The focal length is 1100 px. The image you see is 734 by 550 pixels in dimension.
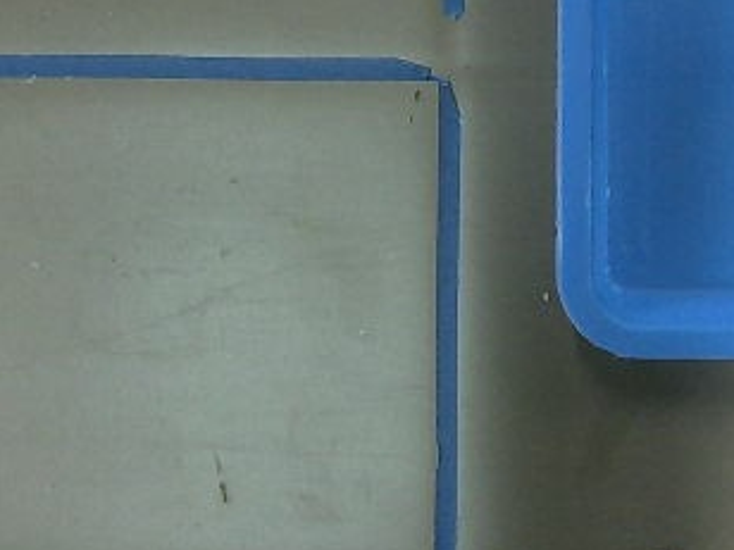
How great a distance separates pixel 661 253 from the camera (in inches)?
19.31

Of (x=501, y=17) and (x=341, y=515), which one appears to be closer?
(x=501, y=17)

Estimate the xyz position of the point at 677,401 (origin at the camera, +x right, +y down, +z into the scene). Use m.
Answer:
(0.143, 0.059, 0.502)

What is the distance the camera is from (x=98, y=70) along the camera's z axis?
19.88 inches

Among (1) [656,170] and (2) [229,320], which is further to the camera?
(2) [229,320]

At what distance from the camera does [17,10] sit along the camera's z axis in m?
0.50

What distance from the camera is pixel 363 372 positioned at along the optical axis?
515 millimetres

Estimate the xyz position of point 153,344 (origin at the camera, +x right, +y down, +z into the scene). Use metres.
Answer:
(-0.096, 0.031, 0.523)

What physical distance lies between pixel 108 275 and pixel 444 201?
15.6cm

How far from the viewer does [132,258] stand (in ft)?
1.70

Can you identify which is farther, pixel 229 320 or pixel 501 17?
pixel 229 320

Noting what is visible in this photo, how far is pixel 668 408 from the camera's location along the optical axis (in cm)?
50.3

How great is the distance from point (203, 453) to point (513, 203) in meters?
0.18

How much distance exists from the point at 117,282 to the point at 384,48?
0.16 meters

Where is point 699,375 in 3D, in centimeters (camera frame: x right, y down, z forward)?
(15.2, 4.6, 49.9)

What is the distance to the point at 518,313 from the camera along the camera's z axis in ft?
1.65

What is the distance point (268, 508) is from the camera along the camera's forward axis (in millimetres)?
530

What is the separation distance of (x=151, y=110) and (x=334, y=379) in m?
0.15

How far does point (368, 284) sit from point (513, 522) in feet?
0.43

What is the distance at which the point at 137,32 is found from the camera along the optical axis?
50.0 cm

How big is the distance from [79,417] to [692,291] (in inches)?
11.26
